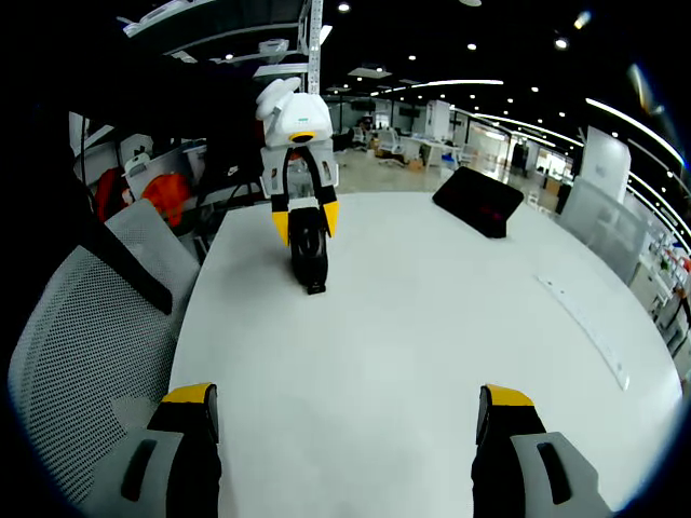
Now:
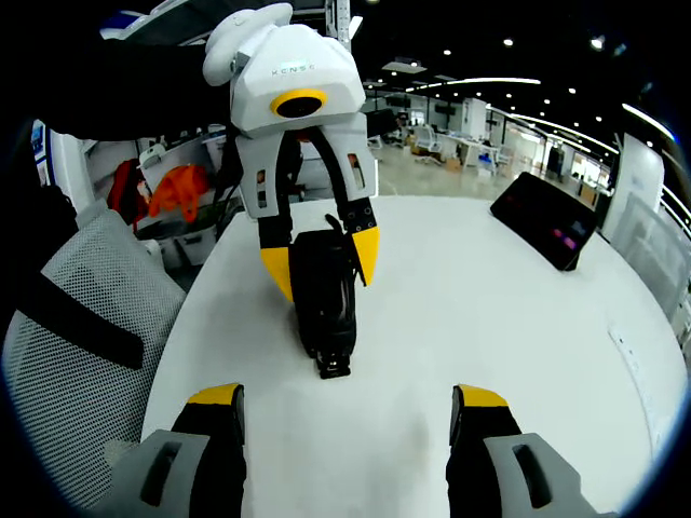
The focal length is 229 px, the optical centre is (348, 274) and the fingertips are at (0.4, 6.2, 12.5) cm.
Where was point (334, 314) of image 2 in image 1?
[314, 247]
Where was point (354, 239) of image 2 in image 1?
[324, 207]
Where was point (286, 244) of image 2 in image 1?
[287, 211]
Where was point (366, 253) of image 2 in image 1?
[331, 216]
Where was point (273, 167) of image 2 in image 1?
[281, 167]
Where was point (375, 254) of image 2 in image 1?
[336, 216]
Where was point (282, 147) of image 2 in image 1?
[286, 156]
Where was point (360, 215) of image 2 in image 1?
[327, 195]
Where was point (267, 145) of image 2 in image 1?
[278, 154]
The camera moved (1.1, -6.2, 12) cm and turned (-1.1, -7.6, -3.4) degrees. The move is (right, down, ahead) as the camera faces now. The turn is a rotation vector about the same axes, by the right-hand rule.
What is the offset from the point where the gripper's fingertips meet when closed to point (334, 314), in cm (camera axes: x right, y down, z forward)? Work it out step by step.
In image 1: (314, 247)
Lens distortion: small
Without the rotation = (314, 247) rotated by (1.1, 7.6, 3.4) degrees = (346, 242)
Shift in y = 242 - 314 = -72 px
Pixels from centre = 242 - 274 = -32 px
Depth = (focal length * move down - pixels from centre * move ahead) / shift = (229 * (-6.2) - (-32) * 12) / (-72) = (-1419.8 - (-384)) / (-72) = -1035.8 / (-72) = 14.4 cm
Right of the camera = (x - centre x) * depth / focal length = (334 - 348) * 14.4 / 229 = -0.9 cm
Down from the camera = (y - centre y) * depth / focal length = (314 - 274) * 14.4 / 229 = 2.5 cm
From the fingertips = (right, down, depth) - fingertips = (-0.9, 2.5, 14.4) - (0.4, 6.2, 12.5) = (-1.3, -3.7, 1.9) cm
Between the fingers? no
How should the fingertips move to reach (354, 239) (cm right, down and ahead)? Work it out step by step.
In image 1: (324, 207)
Lens distortion: too large to triangulate
Depth ≈ 16.5 cm
Right of the camera = (x - centre x) * depth / focal length = (354 - 348) * 16.5 / 229 = 0.4 cm
Down from the camera = (y - centre y) * depth / focal length = (239 - 274) * 16.5 / 229 = -2.5 cm
From the fingertips = (right, down, depth) - fingertips = (0.4, -2.5, 16.5) - (0.4, 6.2, 12.5) = (0.0, -8.7, 4.0) cm
Between the fingers? no
